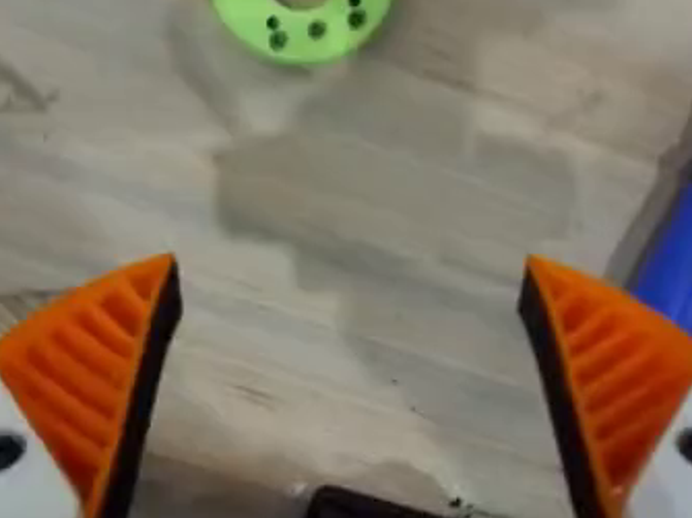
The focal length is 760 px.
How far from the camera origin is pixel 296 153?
393 mm

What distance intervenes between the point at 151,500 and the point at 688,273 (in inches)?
12.99

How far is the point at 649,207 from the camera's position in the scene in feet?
1.35

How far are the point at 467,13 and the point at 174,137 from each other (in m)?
0.16

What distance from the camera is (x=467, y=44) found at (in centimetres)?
37.8

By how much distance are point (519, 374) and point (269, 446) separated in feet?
0.50

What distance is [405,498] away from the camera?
0.46 metres

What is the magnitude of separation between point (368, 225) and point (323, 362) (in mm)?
85

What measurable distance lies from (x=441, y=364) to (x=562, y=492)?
0.390 feet

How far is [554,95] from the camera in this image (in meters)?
0.39

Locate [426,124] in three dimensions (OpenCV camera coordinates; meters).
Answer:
(0.042, -0.070, 0.391)

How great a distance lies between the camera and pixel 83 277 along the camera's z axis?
0.41 m

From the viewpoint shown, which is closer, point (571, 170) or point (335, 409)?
point (571, 170)

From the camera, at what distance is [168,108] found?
38.1 cm

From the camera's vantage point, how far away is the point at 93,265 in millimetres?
406

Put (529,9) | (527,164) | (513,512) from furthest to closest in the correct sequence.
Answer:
(513,512)
(527,164)
(529,9)

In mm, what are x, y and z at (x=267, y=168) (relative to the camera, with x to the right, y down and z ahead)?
(-41, -48, 394)

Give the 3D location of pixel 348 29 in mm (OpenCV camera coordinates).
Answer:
(1, -108, 354)

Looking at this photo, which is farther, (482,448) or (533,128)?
(482,448)

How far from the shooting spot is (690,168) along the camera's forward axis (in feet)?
1.33

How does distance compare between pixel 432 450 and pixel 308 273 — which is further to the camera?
pixel 432 450

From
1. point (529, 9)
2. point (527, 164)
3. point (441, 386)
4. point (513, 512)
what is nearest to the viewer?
point (529, 9)

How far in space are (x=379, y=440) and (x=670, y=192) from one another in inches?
8.48
